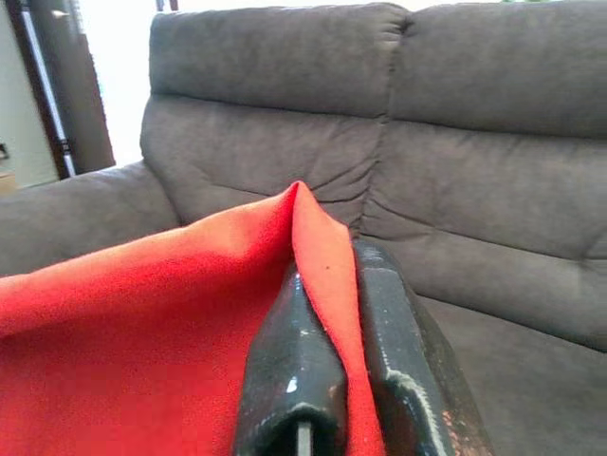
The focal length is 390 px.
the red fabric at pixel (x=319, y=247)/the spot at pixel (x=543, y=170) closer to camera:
the red fabric at pixel (x=319, y=247)
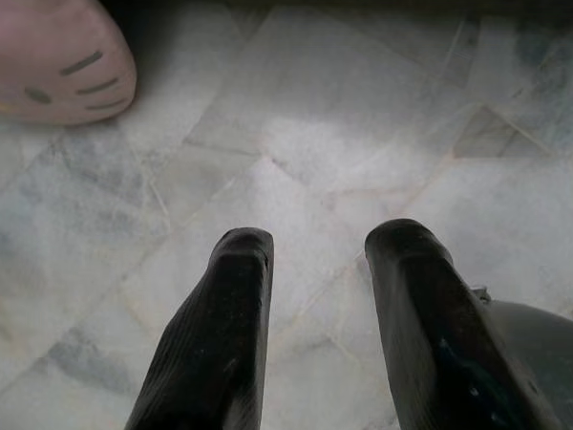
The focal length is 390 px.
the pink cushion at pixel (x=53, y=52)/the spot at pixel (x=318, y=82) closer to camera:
the pink cushion at pixel (x=53, y=52)
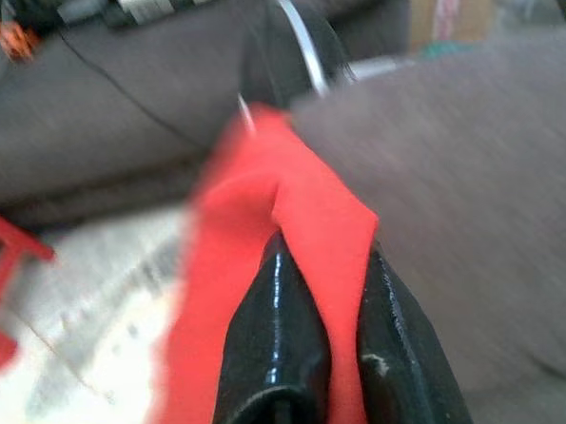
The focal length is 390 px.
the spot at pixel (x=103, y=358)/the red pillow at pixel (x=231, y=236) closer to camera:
the red pillow at pixel (x=231, y=236)
